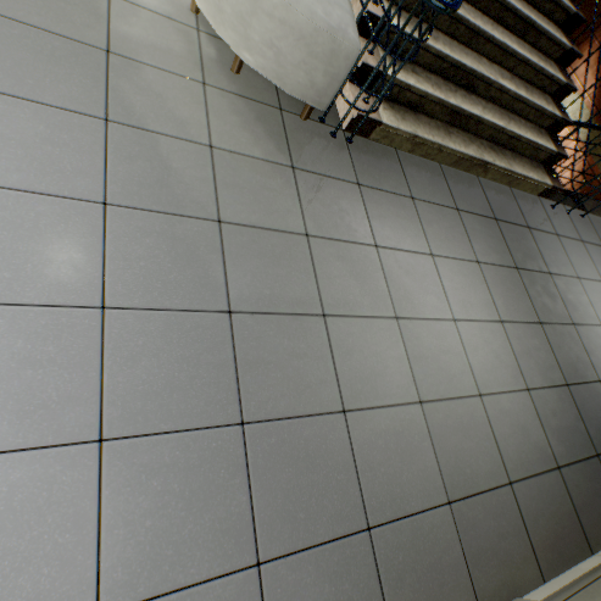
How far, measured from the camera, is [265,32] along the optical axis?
7.43 feet

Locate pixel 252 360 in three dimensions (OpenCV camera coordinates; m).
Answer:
(-0.20, 0.27, 1.74)

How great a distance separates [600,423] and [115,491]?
3.18 metres

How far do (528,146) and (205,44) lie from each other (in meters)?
3.08

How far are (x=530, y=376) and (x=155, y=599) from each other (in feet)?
8.23

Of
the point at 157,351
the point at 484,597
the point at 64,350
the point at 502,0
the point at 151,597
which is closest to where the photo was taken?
the point at 151,597

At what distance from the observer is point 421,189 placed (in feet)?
9.89

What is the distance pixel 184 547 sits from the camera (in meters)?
1.32

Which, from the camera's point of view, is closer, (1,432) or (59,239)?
(1,432)

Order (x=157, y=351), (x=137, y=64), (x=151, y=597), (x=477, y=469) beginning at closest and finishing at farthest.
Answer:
(x=151, y=597) → (x=157, y=351) → (x=477, y=469) → (x=137, y=64)

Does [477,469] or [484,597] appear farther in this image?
[477,469]

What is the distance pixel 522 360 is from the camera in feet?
8.63

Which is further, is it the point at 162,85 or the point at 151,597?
the point at 162,85

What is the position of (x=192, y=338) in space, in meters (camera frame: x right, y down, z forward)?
(-0.45, 0.16, 1.67)

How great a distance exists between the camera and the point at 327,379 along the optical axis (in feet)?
6.11

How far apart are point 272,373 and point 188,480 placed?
1.78 ft

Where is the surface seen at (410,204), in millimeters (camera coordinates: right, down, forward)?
(819, -708, 2856)

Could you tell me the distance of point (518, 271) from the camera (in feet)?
10.3

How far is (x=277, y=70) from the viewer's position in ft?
7.87

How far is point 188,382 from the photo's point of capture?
1578 millimetres

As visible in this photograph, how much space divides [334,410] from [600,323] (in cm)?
308

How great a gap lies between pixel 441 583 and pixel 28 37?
3.17m

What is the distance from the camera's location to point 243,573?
53.3 inches
